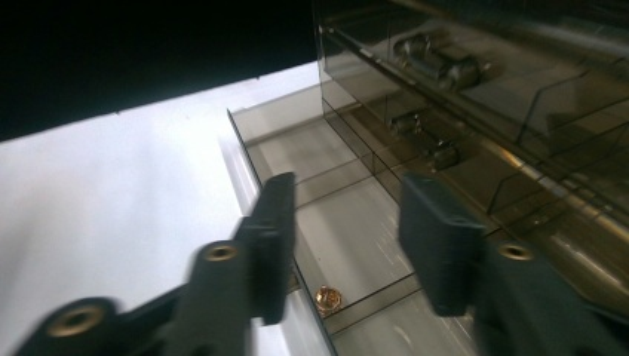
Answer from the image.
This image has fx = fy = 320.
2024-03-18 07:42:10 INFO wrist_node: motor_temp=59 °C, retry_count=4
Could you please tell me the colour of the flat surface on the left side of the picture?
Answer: White
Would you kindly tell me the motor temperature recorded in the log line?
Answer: The recorded motor temperature is 59 °C.
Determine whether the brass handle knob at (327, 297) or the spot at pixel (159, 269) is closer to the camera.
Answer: brass handle knob at (327, 297)
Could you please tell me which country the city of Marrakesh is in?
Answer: Marrakesh is in Morocco.
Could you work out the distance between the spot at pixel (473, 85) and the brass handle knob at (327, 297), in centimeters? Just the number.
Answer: 10.1
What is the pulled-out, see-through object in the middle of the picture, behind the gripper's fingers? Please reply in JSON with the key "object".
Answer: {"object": "drawer"}
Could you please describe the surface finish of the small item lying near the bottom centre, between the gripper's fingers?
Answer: It looks shiny and metallic, with a coppery gold gleam.
